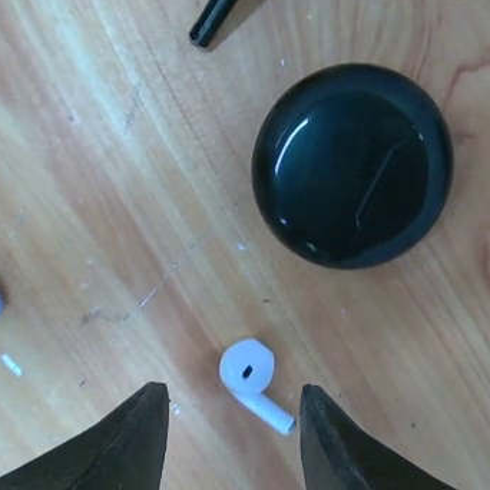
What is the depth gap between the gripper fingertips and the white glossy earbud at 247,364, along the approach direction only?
0.017 m.

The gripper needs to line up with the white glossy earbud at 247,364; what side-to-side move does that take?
Right by 0.004 m.

